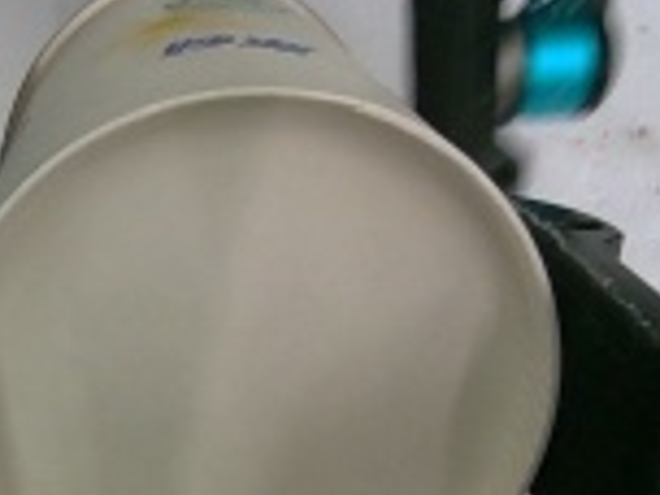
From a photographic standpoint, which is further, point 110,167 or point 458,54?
point 458,54

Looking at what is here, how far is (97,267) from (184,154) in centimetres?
1.2

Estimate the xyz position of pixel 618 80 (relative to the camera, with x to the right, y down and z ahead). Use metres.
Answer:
(0.076, -0.045, 0.279)

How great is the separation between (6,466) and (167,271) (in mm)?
24

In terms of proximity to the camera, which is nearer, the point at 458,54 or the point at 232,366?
the point at 232,366

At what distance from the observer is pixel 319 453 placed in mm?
86

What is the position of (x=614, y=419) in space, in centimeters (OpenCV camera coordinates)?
(2.4, 1.5, 8.7)

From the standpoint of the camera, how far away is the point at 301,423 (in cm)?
8.5

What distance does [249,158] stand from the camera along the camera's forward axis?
0.259 ft

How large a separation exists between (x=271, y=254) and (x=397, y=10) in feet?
0.686

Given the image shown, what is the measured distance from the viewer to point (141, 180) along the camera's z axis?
0.254 ft

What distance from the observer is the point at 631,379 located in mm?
84

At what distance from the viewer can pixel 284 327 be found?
0.082m

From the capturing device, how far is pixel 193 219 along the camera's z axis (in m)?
0.079

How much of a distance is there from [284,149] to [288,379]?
2.0cm

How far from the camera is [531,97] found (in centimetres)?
14.2

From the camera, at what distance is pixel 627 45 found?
28.7 cm

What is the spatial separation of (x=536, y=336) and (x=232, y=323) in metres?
0.026

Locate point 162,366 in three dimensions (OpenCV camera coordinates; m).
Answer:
(-0.015, 0.010, 0.081)
